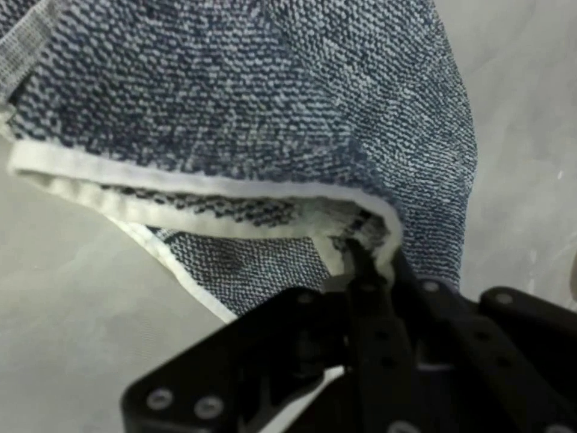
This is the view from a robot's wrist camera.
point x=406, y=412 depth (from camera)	7.2 centimeters.
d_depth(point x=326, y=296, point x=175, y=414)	4.6 centimeters.
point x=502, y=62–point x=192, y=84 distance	27.2 centimeters.
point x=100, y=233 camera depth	23.8 centimeters.
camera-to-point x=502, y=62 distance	33.3 centimeters.
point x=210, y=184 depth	15.9 centimeters.
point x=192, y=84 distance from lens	15.9 centimeters.
